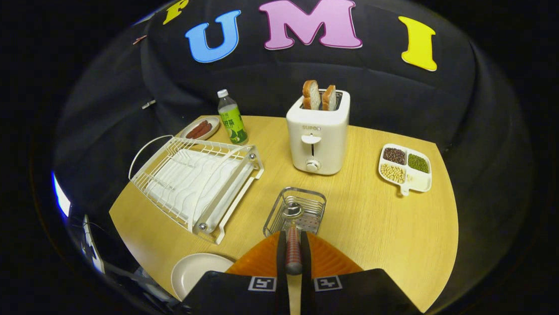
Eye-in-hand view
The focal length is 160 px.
Prompt: Find the distance between the bottle at [232, 118] and the camera. [m] Number only.
Response: 0.444

Prompt: Relative to the camera, is the toaster at [317, 134] nearer than point [156, 189]? Answer yes or no.
Response: yes

Prompt: Distance from camera: which is greater, point [227, 90] or point [411, 195]?
Response: point [227, 90]

Prompt: Looking at this photo, would you say point [339, 213] is nearer to the camera than point [173, 158]? Answer yes or no.
Response: yes

